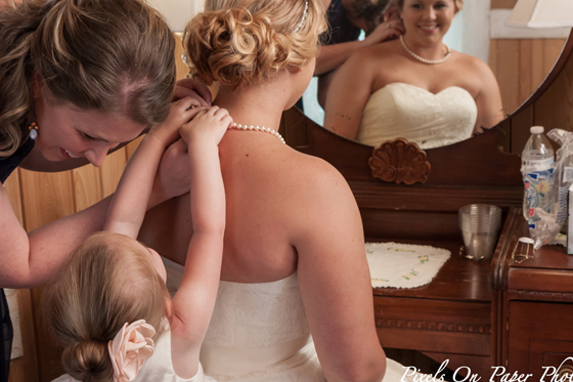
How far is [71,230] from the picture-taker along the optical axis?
103 centimetres

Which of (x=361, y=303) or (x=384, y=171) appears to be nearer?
(x=361, y=303)

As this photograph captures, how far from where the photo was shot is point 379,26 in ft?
5.99

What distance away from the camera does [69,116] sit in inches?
33.6

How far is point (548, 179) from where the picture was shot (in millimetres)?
1509

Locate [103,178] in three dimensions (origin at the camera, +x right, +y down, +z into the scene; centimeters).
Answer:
(-55, -4, 184)

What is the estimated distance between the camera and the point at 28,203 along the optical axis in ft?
5.50

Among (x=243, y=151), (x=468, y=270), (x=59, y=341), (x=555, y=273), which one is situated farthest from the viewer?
(x=468, y=270)

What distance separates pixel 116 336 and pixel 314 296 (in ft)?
1.10

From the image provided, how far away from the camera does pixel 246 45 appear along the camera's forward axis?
0.92m

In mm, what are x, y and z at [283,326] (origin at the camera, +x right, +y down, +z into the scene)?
(-5, 237, 1086)

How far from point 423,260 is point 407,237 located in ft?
0.72

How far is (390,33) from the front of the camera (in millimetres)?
1813

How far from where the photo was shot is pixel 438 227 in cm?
195

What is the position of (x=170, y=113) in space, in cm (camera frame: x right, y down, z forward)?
(-19, -13, 101)

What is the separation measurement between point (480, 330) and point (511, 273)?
215mm

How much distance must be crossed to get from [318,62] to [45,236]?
3.68 ft

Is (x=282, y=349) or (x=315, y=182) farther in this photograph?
(x=282, y=349)

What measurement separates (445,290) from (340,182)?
29.1 inches

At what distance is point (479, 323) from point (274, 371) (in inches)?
25.6

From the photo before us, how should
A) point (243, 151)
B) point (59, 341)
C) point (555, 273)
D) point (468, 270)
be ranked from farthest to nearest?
point (468, 270) → point (555, 273) → point (243, 151) → point (59, 341)

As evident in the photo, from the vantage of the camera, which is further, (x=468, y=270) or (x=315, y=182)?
(x=468, y=270)

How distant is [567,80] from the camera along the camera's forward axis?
68.9 inches
